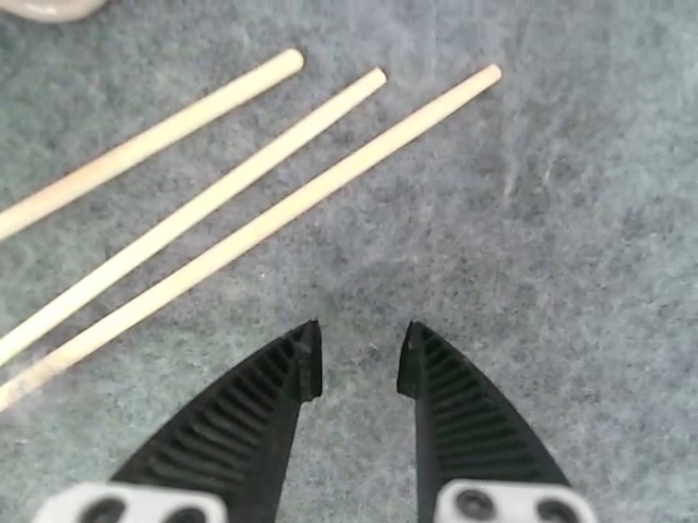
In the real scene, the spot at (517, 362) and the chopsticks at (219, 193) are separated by 9.8cm, point to point.
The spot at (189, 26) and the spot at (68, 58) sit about 3.1cm from each other.
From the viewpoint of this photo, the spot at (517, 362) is 14.6cm away.
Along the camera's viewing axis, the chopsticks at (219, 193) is 13.2cm out.
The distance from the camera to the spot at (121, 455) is 14.0cm.
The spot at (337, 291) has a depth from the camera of 13.9cm.
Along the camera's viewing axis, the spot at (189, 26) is 12.7cm out.
